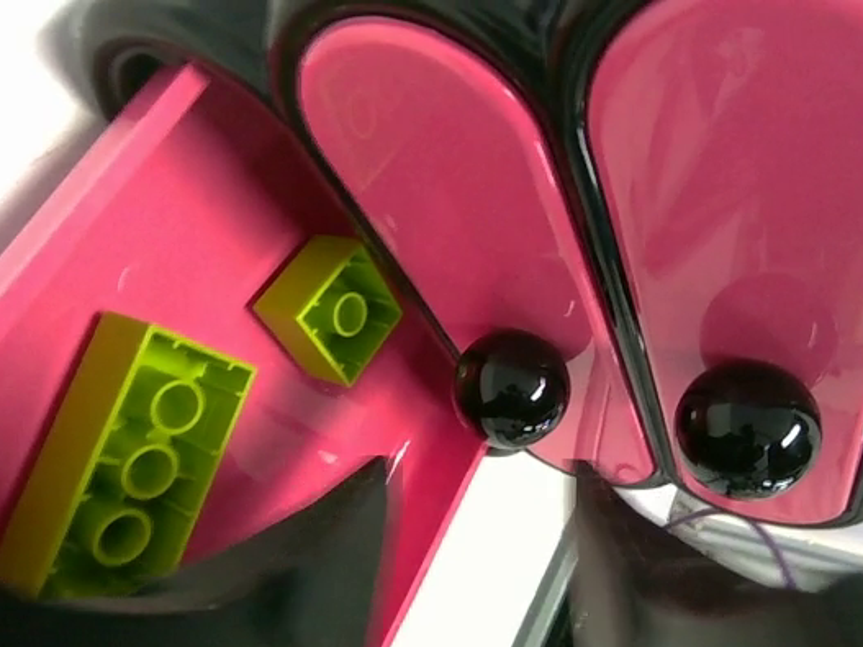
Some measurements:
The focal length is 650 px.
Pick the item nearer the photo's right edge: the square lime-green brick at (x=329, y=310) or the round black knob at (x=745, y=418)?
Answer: The round black knob
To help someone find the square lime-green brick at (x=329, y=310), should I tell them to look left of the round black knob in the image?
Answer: Yes
